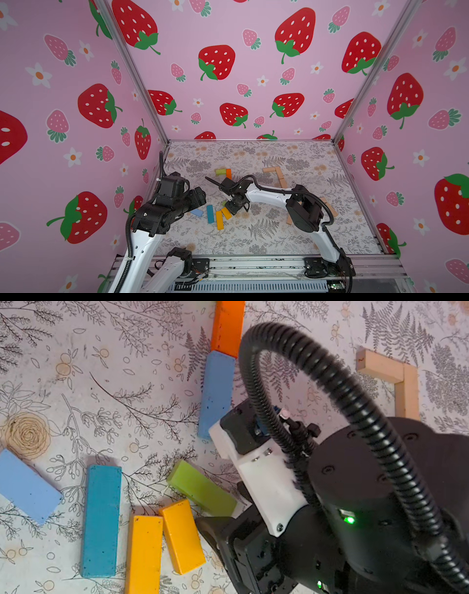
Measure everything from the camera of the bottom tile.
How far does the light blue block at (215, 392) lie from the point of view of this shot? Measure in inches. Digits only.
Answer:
14.1
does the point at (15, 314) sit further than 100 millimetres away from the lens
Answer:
Yes
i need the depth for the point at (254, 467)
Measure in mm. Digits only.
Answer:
246
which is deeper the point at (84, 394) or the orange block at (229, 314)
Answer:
orange block at (229, 314)
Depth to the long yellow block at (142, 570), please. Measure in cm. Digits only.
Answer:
30.0
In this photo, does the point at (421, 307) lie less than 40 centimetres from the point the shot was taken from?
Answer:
No
